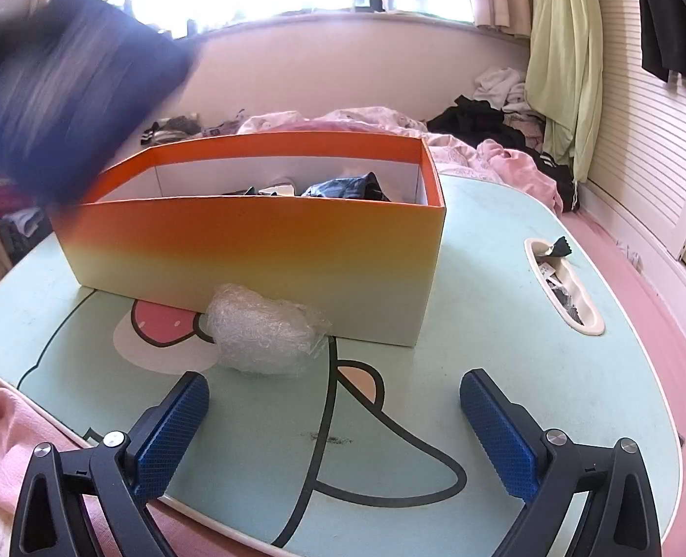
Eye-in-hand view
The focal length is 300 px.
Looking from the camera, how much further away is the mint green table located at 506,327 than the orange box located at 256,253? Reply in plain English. By about 2.7 centimetres.
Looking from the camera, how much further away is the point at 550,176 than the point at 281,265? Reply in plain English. By about 65.1 centimetres.
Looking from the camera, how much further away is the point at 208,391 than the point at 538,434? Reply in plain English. By about 4.4 centimetres.
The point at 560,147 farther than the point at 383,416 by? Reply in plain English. It's 68.5 centimetres deeper.
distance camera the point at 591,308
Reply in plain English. I'd say 14.8 centimetres.
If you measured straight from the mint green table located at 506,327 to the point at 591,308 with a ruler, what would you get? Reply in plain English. Close to 7.8 centimetres.
